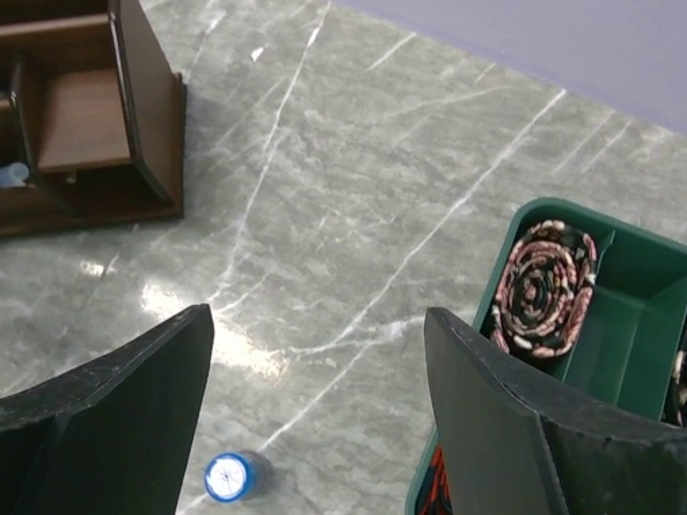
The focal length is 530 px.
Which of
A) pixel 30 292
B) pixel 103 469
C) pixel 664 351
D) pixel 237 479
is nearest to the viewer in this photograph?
pixel 103 469

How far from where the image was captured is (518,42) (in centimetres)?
47.1

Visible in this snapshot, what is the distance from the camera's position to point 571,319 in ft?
1.153

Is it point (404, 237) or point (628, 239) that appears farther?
point (404, 237)

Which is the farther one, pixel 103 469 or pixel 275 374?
pixel 275 374

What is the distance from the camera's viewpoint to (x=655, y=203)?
445 millimetres

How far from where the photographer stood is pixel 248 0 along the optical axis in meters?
0.530

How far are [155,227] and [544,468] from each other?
42.6cm

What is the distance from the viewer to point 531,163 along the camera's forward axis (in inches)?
18.10

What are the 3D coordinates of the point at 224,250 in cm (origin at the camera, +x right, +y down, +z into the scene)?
(-9.8, -0.6, 43.8)

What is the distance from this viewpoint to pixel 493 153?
0.464 m

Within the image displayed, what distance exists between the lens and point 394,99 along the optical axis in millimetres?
485

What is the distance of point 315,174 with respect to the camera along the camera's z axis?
0.460 meters

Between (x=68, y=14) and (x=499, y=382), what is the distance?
43.0 centimetres

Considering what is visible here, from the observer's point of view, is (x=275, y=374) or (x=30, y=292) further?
(x=30, y=292)

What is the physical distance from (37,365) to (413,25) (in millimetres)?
445

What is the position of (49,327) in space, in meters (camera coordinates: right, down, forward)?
(-0.234, 0.056, 0.418)

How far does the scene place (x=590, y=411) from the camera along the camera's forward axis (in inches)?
3.07

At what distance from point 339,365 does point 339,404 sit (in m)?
0.029

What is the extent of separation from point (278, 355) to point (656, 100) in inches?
15.00

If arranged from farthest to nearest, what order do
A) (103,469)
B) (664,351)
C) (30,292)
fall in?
(30,292) → (664,351) → (103,469)

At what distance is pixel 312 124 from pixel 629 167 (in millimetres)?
277

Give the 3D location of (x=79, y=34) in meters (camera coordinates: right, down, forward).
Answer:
(-0.186, -0.157, 0.368)
